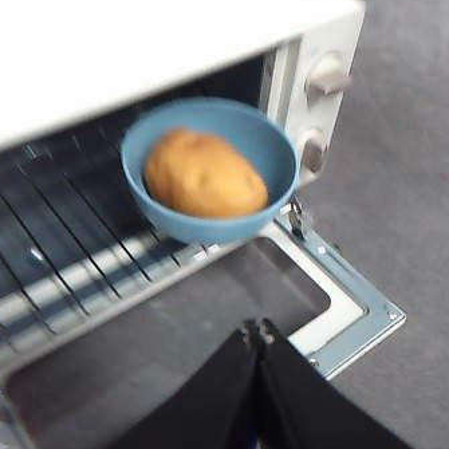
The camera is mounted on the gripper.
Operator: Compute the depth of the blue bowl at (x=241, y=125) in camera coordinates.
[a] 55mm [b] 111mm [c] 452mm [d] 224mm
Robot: c
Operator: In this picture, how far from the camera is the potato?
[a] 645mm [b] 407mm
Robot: b
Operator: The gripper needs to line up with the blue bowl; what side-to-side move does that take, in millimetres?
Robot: Left: 12mm
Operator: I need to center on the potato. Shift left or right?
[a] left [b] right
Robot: a
